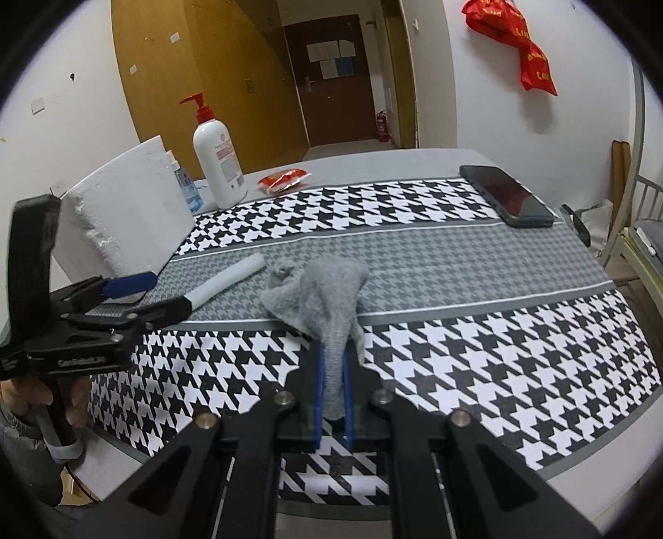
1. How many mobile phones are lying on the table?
There is one mobile phone on the table.
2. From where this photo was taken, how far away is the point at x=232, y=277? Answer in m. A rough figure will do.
Approximately 0.23 metres.
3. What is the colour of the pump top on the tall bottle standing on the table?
The pump top is red.
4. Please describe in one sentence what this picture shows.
A gripper holds a piece of soft grey fabric above a table with a patterned covering, on which various everyday items are placed, while a second gripper is held by a hand at the left.
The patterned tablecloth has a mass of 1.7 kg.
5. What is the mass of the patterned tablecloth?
The patterned tablecloth has a mass of 1.7 kg.
